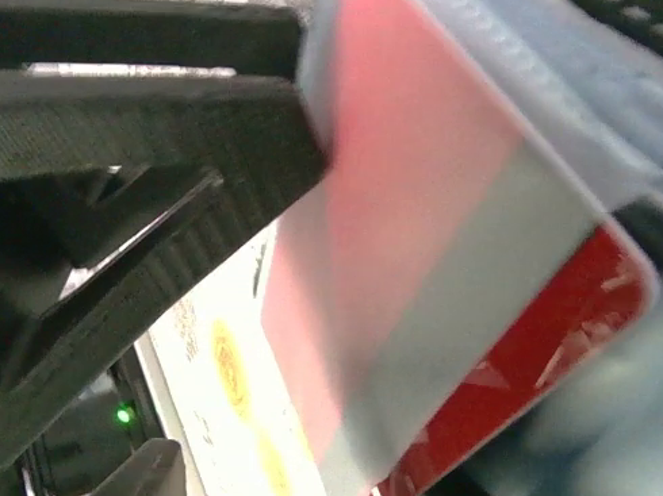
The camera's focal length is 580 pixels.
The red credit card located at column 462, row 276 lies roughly 0.049 meters from the fingertips.
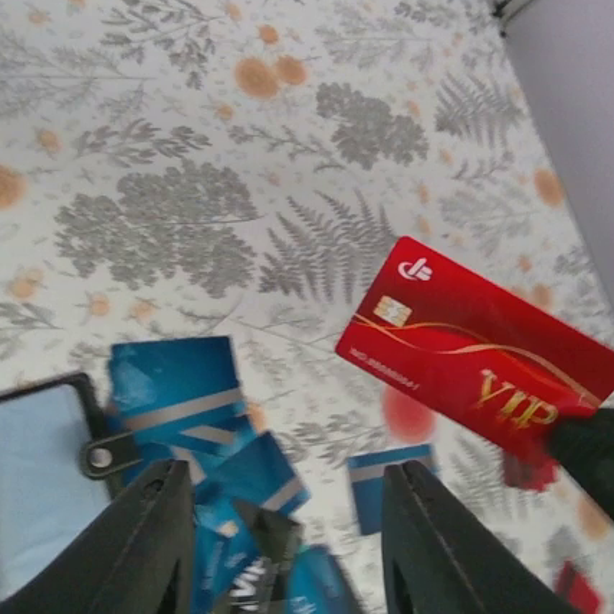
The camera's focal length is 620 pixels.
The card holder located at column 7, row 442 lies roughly 0.287 meters from the fingertips.
